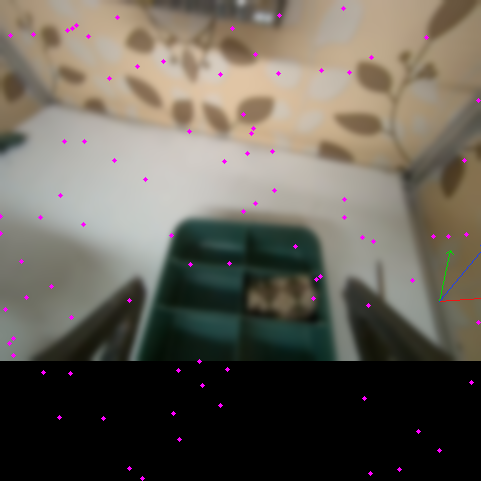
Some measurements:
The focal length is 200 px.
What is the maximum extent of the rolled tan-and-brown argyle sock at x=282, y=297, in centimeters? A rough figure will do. 10
